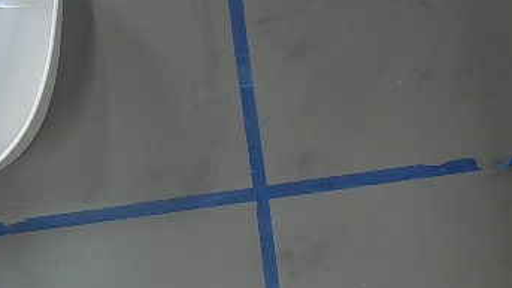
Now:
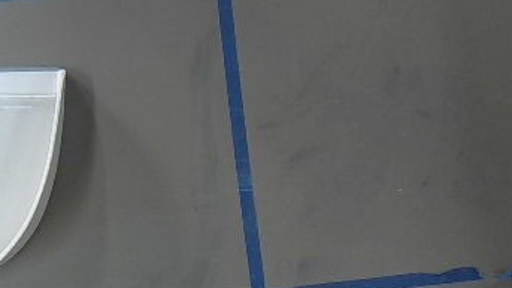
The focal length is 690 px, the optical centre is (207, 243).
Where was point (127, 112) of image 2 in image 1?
[126, 9]
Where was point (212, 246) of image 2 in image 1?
[213, 143]
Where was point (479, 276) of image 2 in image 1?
[478, 167]
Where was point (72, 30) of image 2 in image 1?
out of view
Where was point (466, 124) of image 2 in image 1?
[467, 13]
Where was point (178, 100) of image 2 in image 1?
out of view
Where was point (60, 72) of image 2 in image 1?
out of view
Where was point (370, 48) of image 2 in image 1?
out of view
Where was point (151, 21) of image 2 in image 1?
out of view
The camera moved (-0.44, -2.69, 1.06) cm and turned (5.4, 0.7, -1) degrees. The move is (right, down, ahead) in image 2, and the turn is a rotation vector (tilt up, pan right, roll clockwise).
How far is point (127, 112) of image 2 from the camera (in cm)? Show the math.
Match in image 1: (126, 9)
Lens distortion: small
With the camera's turn undone = (126, 9) rotated by (-5.4, -0.7, 1) degrees = (123, 78)
Disparity in y = 78 - 112 = -34 px
Pixels from centre = 78 - 243 = -165 px
Depth = (focal length × move down - pixels from centre × move ahead) / disparity = (690 × (-2.69) - (-165) × 1.06) / (-34) = (-1856.1 - (-174.9)) / (-34) = -1681.2 / (-34) = 49.4 cm
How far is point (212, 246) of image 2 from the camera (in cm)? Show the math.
Match in image 1: (213, 143)
Lens distortion: small
With the camera's turn undone = (213, 143) rotated by (-5.4, -0.7, 1) degrees = (206, 209)
Disparity in y = 209 - 246 = -37 px
Pixels from centre = 209 - 243 = -34 px
Depth = (focal length × move down - pixels from centre × move ahead) / disparity = (690 × (-2.69) - (-34) × 1.06) / (-37) = (-1856.1 - (-36.04)) / (-37) = -1820.06 / (-37) = 49.2 cm
